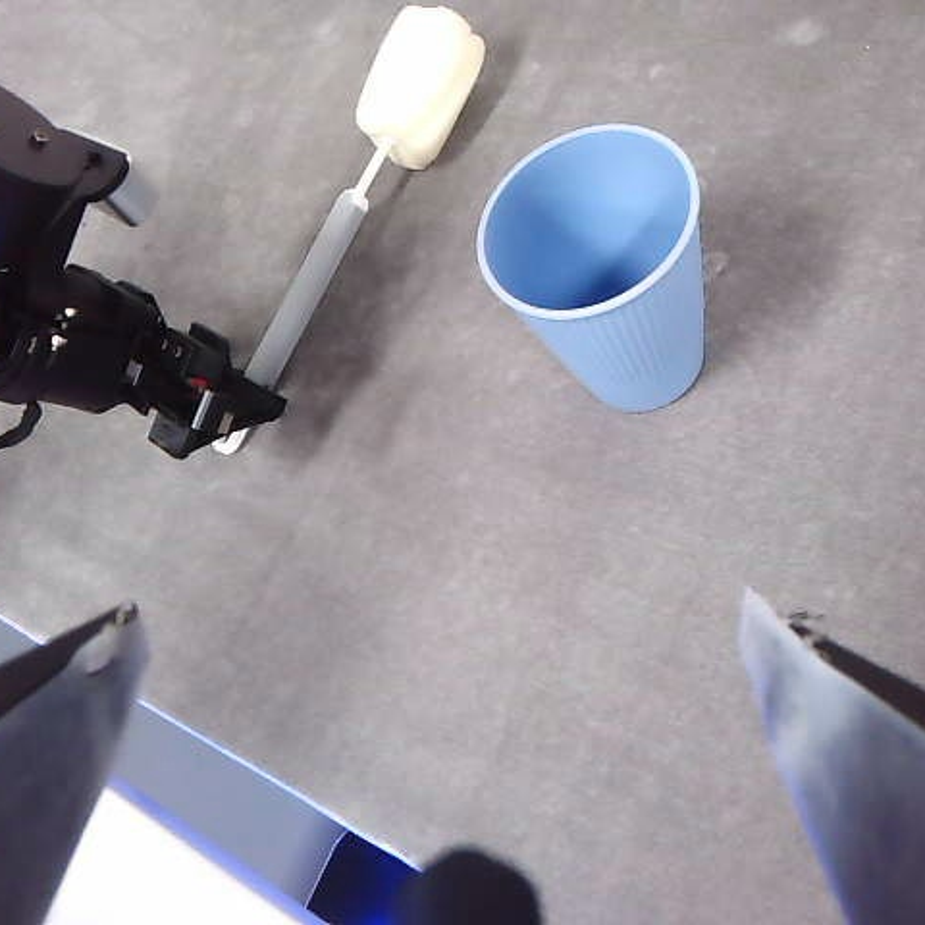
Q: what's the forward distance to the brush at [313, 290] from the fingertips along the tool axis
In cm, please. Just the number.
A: 37.6
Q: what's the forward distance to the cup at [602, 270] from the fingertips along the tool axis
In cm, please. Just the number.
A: 28.2
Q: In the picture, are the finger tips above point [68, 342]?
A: No
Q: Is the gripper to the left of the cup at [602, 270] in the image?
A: Yes
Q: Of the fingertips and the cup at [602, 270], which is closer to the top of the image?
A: The cup at [602, 270]
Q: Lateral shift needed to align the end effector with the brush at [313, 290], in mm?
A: 78 to the left
